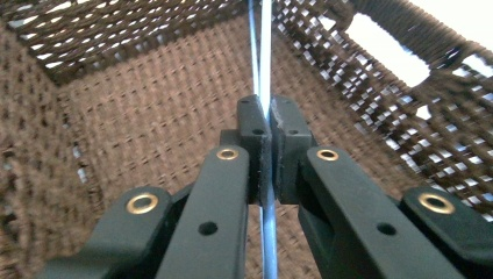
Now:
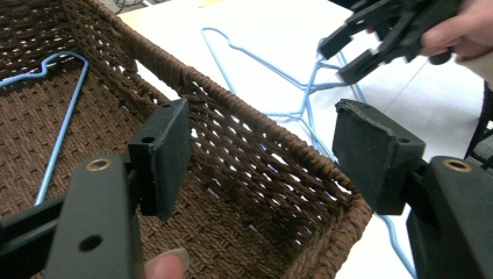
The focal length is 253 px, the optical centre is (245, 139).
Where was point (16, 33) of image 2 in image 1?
out of view
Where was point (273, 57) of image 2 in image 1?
[450, 23]
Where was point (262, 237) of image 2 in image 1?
hidden
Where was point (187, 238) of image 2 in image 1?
hidden
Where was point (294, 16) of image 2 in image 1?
out of view
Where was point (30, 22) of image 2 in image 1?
out of view
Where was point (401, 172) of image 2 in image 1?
on the gripper
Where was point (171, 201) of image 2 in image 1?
on the gripper
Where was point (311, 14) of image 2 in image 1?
out of view
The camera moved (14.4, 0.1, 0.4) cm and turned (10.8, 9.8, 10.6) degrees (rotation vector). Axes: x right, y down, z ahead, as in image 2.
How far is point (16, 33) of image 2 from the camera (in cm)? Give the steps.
Match in image 1: out of view, so can't triangulate
Depth ≈ 27.7 cm
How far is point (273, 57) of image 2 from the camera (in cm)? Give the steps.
Match in image 1: (450, 23)
Lens distortion: small
Without the rotation = (450, 23) rotated by (-10.8, -9.8, -10.6) degrees = (360, 59)
Shift in x = 360 − 273 = 87 px
Pixels from centre = 360 − 245 = 115 px
Depth = (focal length × move right − pixels from centre × move ahead) / shift = (253 × 14.4 − 115 × 0.4) / 87 = (3643.2 − 46) / 87 = 3597.2 / 87 = 41.3 cm
